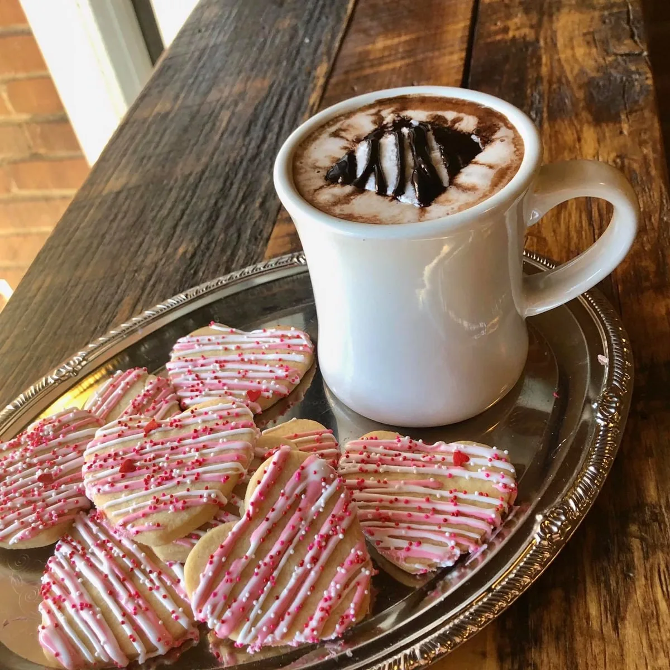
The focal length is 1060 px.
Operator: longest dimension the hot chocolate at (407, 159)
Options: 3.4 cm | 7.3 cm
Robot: 7.3 cm
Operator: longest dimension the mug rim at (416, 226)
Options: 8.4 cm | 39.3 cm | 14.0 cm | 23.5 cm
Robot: 8.4 cm
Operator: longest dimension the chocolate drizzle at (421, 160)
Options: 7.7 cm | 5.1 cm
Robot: 5.1 cm
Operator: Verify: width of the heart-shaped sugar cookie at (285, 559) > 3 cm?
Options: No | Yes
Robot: Yes
